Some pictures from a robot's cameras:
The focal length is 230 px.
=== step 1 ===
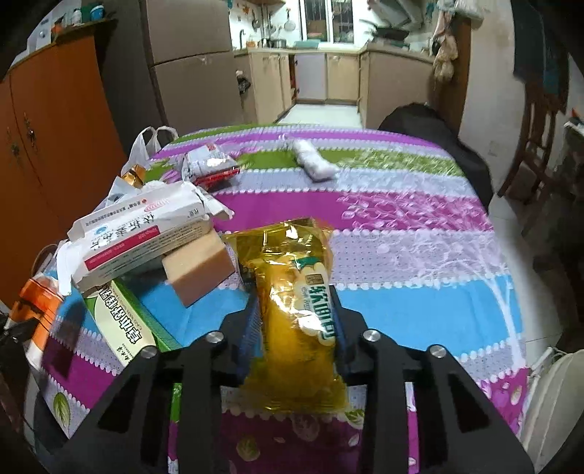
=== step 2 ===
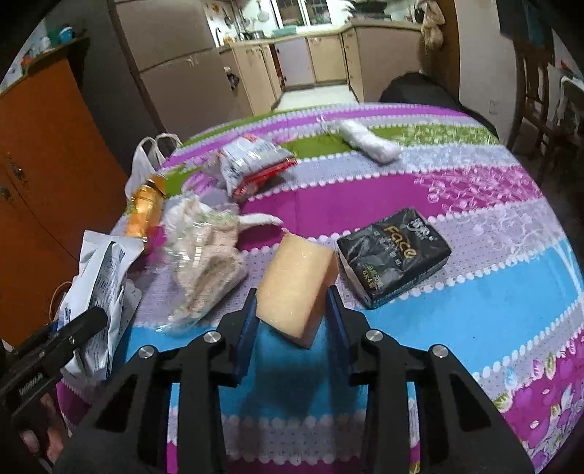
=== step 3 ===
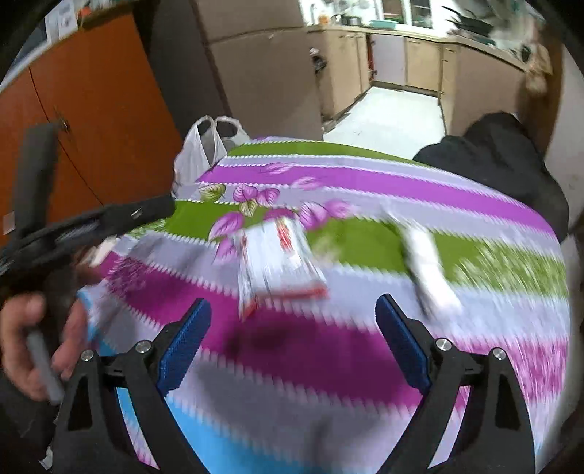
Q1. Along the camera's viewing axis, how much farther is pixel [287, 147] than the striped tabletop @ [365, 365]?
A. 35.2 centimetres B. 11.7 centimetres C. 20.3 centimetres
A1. C

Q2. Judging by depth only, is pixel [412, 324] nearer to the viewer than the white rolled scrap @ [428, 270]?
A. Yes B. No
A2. A

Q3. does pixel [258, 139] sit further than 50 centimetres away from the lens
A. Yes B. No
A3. B

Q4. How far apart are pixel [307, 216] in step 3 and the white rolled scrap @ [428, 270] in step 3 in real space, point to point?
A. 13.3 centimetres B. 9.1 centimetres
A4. A

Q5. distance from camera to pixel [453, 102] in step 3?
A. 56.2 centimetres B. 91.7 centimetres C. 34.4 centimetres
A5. B

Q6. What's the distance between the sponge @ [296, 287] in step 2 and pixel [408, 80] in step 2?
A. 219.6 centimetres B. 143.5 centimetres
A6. B

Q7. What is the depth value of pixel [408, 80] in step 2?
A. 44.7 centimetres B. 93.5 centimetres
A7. B

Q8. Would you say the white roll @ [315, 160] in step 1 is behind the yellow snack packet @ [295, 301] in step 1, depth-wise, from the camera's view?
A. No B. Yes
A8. B

